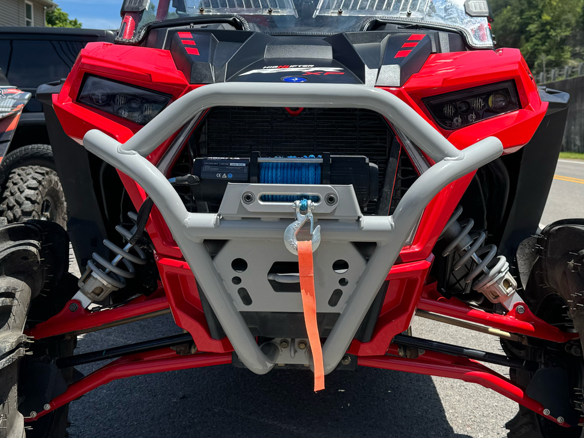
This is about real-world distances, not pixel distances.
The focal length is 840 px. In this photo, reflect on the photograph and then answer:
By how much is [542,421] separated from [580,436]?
0.28 metres

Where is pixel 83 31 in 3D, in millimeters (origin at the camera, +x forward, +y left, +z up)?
(9054, 2247, 2023)

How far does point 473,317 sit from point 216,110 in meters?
1.19

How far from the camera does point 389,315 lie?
2.80 metres

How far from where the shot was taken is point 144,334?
5.53 m

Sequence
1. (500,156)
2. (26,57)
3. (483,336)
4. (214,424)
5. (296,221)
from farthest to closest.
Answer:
1. (26,57)
2. (483,336)
3. (214,424)
4. (500,156)
5. (296,221)

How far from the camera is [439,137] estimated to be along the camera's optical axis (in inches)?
97.1

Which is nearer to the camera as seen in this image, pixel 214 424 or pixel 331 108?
pixel 331 108

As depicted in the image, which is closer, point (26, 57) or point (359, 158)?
point (359, 158)

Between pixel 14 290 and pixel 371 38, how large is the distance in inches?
59.4

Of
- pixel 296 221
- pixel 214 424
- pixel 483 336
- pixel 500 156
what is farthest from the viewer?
pixel 483 336

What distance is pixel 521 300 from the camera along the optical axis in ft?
10.4

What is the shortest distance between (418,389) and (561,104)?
77.1 inches

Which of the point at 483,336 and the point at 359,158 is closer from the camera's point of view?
the point at 359,158

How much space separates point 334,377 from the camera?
473 cm

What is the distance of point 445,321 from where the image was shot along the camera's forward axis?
3139 mm

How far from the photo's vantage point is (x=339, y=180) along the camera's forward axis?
2.65 meters

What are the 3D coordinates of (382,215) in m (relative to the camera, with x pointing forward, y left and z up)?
(2.59, -0.28, 0.01)

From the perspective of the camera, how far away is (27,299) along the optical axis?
291 cm

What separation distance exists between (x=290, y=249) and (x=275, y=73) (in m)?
0.62

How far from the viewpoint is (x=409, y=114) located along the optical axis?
244 centimetres

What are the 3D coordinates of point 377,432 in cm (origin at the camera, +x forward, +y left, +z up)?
(390, -39, -98)

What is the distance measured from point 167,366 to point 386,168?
1.06 m
